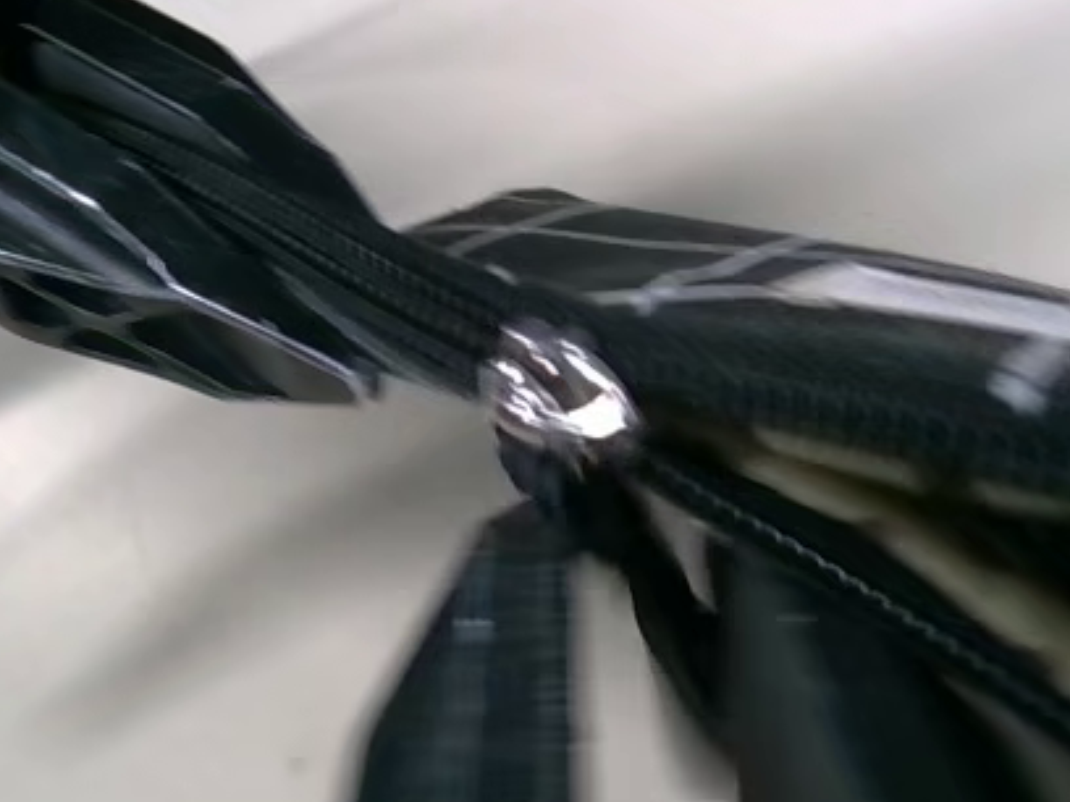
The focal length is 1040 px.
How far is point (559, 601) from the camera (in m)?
0.077
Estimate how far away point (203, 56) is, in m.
0.107
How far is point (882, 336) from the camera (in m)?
0.074
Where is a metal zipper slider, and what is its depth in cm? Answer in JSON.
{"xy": [552, 394], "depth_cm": 8.1}
